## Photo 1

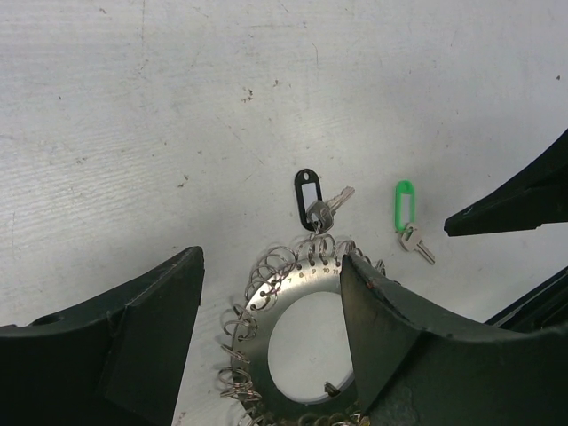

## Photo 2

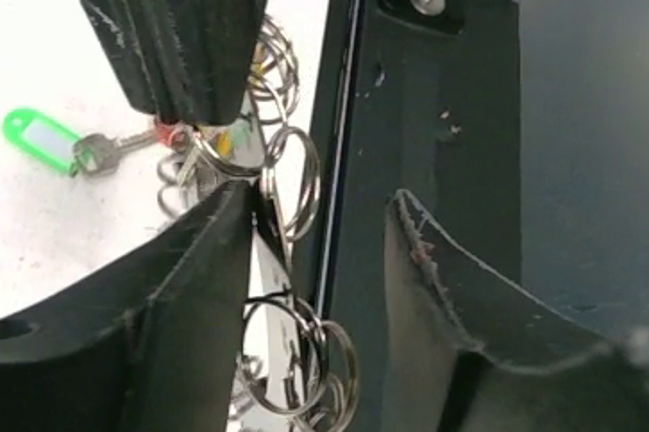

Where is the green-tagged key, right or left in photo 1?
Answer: Right.
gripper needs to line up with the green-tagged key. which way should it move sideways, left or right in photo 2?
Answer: Left.
